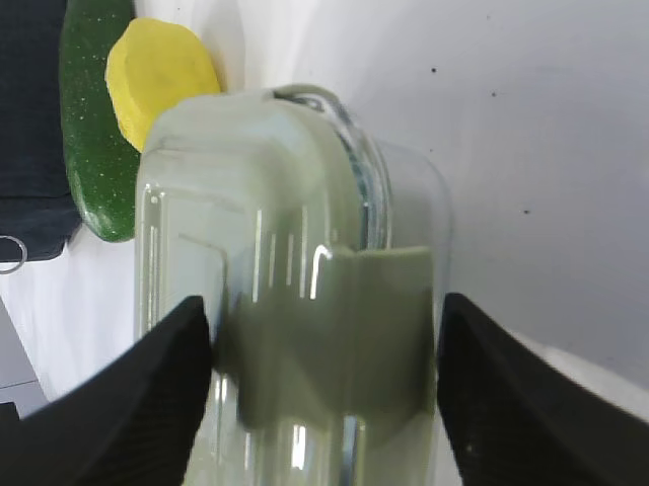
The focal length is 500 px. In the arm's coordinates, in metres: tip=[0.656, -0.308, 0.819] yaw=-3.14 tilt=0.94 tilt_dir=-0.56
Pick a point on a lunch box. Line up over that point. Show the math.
Lunch box: pixel (265, 203)
Spot straight below the gripper: (321, 328)
Offset right in the image ≈ 0.003 m
Offset up in the image ≈ 0.030 m
Image right, in the arm's axes = (cos(yaw), sin(yaw)) = (cos(-3.14), sin(-3.14)) = (-1.000, -0.002)
Image up, in the arm's axes = (-sin(yaw), cos(yaw)) = (0.002, -1.000)
Move = offset right · image right + offset up · image up = 0.003 · (-1.000, -0.002) + 0.030 · (0.002, -1.000) = (-0.003, -0.030) m
Target = tip + move = (0.656, -0.308) + (-0.003, -0.030) = (0.653, -0.338) m
Length of the move = √((-0.003)² + (-0.030)²) = 0.030 m
Lined up before moving (within 0.02 m)? 0.030 ≥ 0.02, so no
